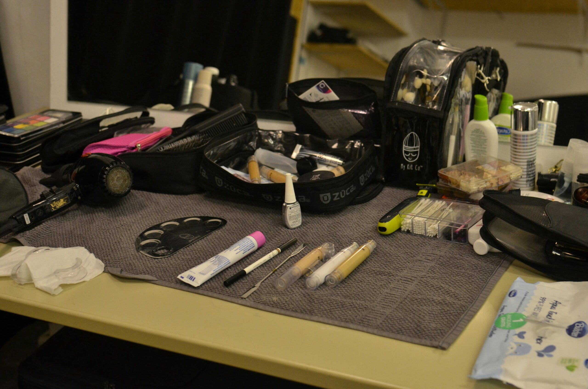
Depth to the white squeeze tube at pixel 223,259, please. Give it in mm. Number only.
855
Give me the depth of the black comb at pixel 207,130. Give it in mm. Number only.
1141
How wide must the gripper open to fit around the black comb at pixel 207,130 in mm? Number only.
32
